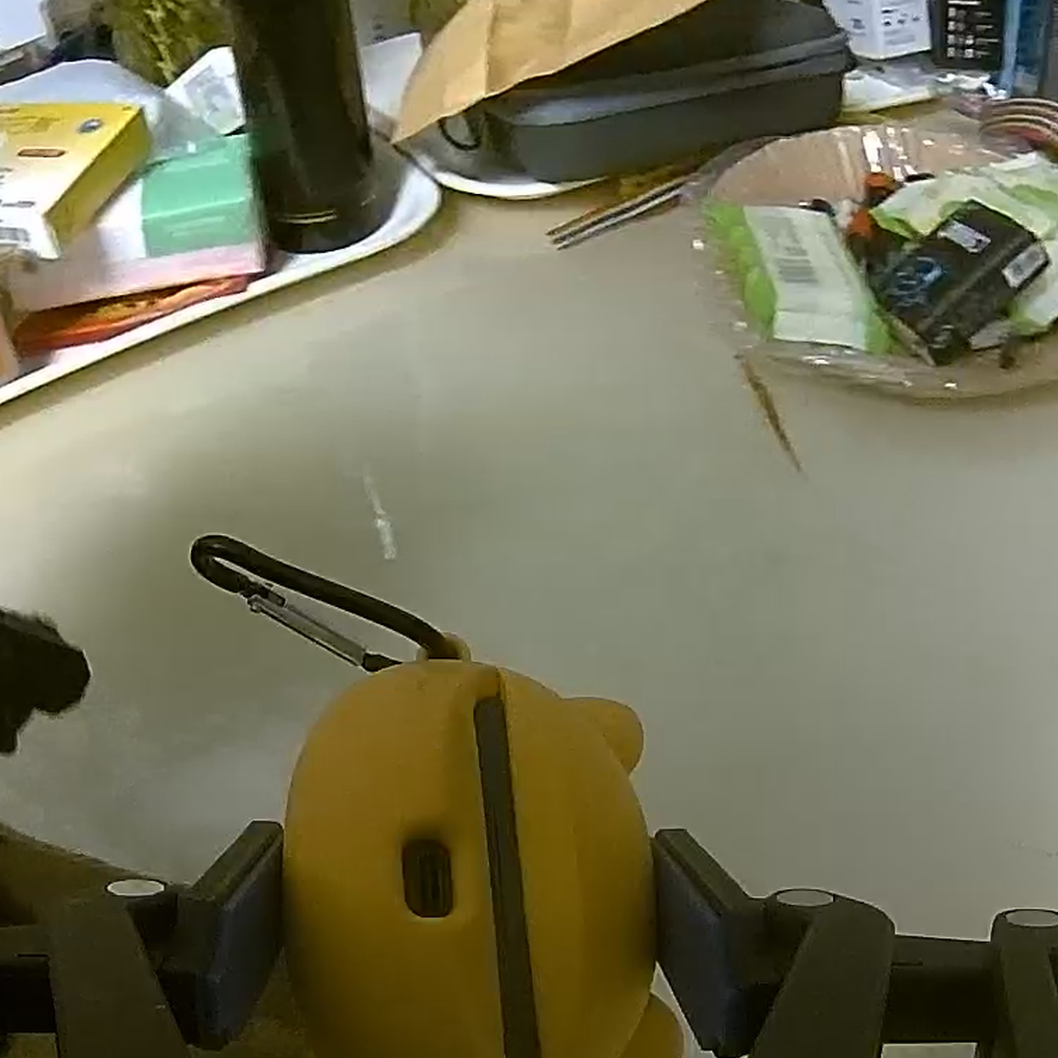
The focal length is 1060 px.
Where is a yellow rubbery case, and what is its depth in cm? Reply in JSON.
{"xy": [472, 915], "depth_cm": 11.1}
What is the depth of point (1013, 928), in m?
0.083
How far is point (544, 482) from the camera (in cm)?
40.8
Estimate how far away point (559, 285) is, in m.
0.501
